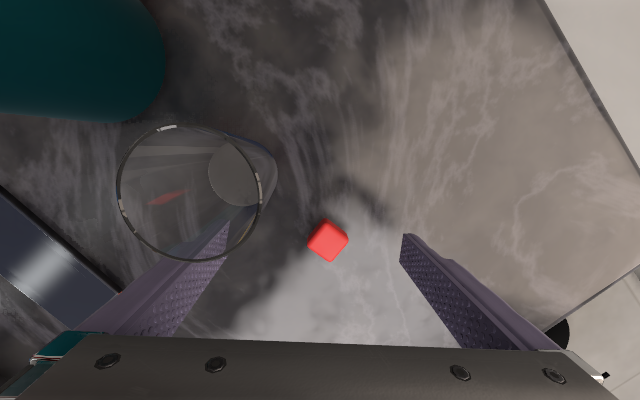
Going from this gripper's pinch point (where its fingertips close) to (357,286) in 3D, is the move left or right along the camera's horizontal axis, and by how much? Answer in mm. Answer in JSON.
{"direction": "right", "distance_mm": 38}

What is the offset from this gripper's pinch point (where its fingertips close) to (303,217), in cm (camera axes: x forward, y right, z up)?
(3.9, -1.3, 1.7)

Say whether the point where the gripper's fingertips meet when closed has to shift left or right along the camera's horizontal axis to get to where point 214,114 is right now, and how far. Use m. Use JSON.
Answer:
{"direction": "left", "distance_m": 0.084}

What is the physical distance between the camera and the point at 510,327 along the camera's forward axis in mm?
102

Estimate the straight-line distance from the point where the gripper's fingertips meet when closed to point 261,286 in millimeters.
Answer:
90

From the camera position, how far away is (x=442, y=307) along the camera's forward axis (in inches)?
5.64

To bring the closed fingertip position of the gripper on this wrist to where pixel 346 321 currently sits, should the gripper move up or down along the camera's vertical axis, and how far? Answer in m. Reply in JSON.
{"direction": "down", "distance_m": 0.088}

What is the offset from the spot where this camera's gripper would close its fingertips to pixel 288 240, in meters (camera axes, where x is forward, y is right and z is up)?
(0.044, -0.027, -0.005)

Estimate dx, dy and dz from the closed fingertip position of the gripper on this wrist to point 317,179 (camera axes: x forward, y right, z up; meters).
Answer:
(0.032, 0.000, 0.050)

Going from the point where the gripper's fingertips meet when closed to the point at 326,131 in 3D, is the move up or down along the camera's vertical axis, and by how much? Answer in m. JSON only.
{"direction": "up", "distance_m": 0.090}

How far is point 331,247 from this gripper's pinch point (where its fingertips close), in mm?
29

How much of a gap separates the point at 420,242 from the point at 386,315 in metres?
0.119

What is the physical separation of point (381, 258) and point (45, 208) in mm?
299

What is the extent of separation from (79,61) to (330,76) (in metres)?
0.157

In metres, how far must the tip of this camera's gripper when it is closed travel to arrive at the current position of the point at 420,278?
0.076

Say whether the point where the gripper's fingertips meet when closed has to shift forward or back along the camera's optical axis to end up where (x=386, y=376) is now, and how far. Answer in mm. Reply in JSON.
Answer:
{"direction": "back", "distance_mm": 142}

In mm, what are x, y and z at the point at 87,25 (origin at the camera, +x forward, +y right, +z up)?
(139, -118, 89)

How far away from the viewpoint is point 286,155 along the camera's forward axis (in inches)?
9.15

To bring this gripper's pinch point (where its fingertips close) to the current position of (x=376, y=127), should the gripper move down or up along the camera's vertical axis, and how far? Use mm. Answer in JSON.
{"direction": "up", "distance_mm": 94}

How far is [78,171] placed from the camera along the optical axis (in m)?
0.229
